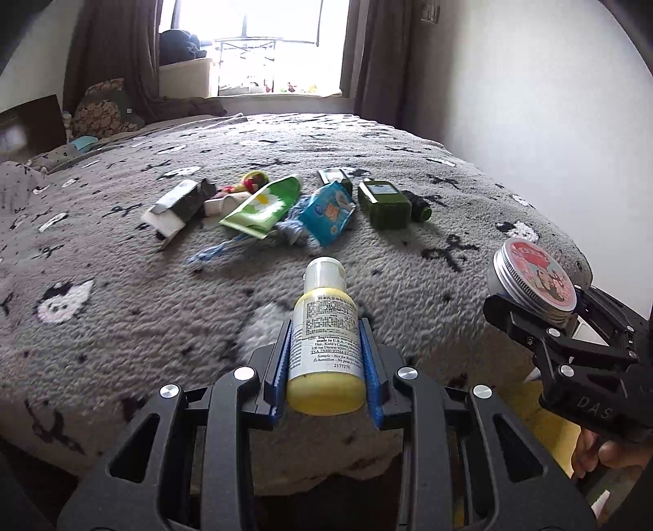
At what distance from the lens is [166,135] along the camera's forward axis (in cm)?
74.0

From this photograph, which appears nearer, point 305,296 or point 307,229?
point 305,296

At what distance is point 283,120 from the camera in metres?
0.99

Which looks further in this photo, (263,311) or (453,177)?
(453,177)

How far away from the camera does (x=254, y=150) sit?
1.686 ft

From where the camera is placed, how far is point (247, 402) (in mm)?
68

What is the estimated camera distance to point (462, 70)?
43.09 inches

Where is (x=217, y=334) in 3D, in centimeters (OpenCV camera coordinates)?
(-7.4, 4.8, 15.3)

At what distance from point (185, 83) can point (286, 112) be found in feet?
2.51

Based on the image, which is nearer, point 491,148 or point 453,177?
point 453,177

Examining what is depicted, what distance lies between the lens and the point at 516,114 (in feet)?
2.92

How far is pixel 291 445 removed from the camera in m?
0.13

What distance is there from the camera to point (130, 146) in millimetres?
674

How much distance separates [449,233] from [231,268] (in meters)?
0.24

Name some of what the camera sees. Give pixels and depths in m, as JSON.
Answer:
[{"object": "small yellow bottle", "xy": [324, 334], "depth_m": 0.093}, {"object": "bed", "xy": [408, 266], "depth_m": 0.221}, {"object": "soft packets", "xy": [330, 213], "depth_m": 0.254}]

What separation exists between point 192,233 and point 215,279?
0.276 feet

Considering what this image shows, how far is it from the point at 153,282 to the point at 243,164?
0.32 meters

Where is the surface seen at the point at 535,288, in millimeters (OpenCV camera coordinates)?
(112, 14, 100)
